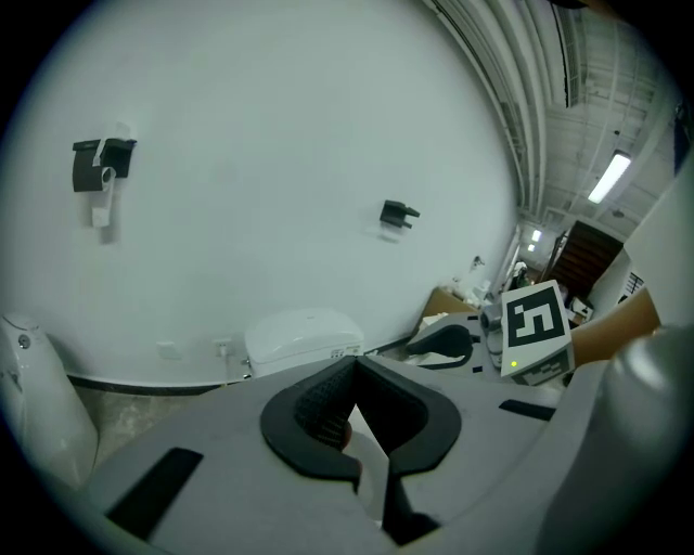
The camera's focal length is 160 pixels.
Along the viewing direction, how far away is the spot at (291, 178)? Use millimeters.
477 mm.
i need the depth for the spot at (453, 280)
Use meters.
1.338 m.
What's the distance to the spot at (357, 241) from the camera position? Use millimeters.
727 mm.
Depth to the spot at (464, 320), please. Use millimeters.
189 mm.
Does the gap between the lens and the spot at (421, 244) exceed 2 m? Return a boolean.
False
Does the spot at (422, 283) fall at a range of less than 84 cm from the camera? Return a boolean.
False
